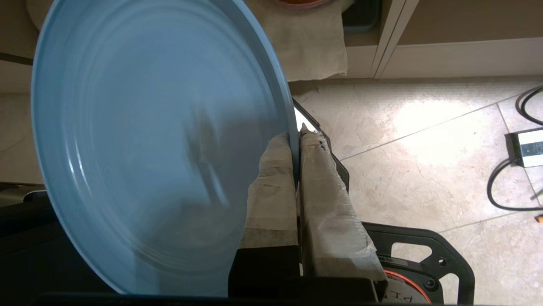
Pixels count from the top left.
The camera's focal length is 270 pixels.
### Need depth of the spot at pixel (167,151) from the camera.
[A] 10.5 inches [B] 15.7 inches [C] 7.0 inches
C

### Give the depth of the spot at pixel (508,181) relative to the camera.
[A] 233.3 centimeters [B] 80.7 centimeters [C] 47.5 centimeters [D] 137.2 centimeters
B

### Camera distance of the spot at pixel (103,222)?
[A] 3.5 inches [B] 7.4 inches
B

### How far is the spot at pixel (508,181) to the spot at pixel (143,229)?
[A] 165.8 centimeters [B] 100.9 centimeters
B

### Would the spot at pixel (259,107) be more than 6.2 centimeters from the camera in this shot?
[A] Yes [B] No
A

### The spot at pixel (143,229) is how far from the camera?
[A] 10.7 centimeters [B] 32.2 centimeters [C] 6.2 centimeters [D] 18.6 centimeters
D

